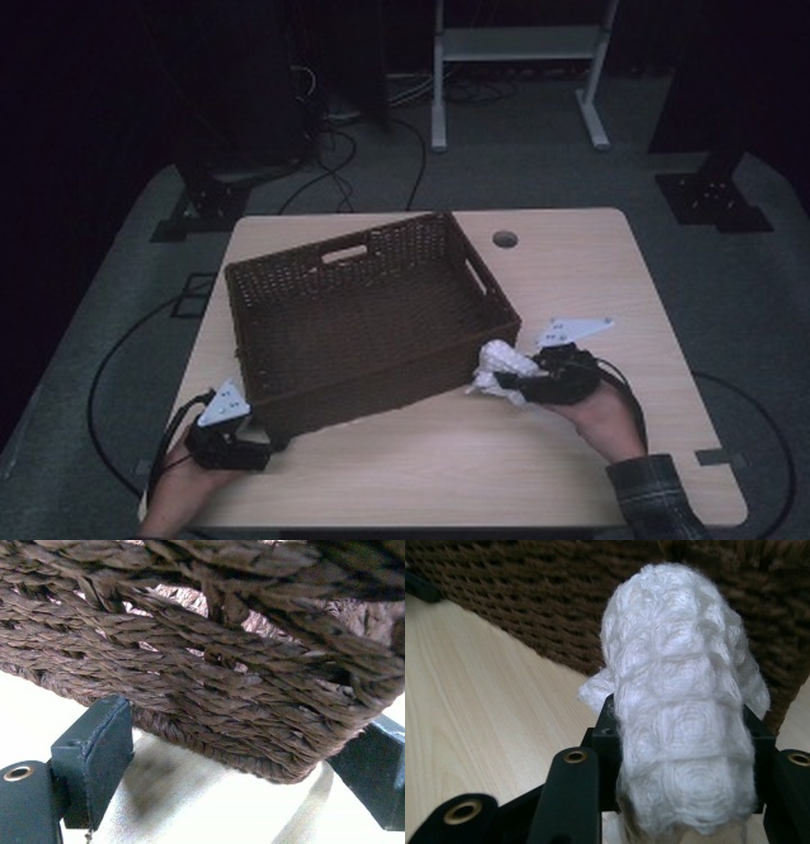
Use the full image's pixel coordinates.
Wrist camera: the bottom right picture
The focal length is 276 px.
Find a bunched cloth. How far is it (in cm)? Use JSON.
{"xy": [680, 730], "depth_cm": 6.1}
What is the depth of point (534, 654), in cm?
23.6
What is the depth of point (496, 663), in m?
0.236
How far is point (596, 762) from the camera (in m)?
0.068
